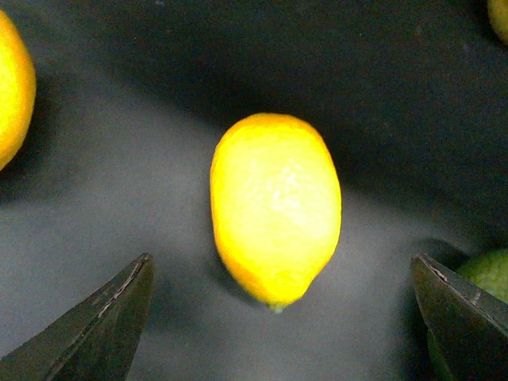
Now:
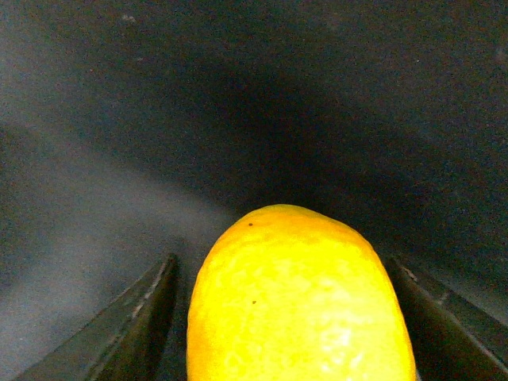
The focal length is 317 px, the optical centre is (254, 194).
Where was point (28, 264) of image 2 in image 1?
[92, 171]
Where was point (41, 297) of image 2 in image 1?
[102, 192]
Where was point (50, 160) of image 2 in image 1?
[106, 101]
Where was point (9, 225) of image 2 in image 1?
[79, 144]
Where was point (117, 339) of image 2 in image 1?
on the gripper
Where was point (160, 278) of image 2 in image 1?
on the gripper
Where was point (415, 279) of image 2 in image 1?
on the gripper
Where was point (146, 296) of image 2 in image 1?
on the gripper
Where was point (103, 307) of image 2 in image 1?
on the gripper
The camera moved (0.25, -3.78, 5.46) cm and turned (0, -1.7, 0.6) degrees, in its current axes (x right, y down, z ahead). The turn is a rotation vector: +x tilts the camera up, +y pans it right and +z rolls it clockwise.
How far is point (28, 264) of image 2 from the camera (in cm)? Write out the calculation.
Same point in image 1: (92, 171)
Lens distortion: small
Corrected for the turn = (92, 171) rotated by (0, 1.7, -0.6) degrees = (103, 173)
Parallax in y = 173 - 264 = -91 px
Pixels from centre = 173 - 194 = -21 px
Depth = (focal length * move down - pixels from centre * move ahead) / parallax = (317 * (-3.78) - (-21) * 5.46) / (-91) = (-1198.26 - (-114.66)) / (-91) = -1083.6 / (-91) = 11.9 cm
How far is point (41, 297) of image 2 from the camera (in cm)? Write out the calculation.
Same point in image 1: (102, 192)
Lens distortion: small
Corrected for the turn = (102, 192) rotated by (0, 1.7, -0.6) degrees = (113, 194)
Parallax in y = 194 - 297 = -103 px
Pixels from centre = 194 - 194 = 0 px
Depth = (focal length * move down - pixels from centre * move ahead) / parallax = (317 * (-3.78) - 0 * 5.46) / (-103) = (-1198.26 - 0) / (-103) = -1198.26 / (-103) = 11.6 cm
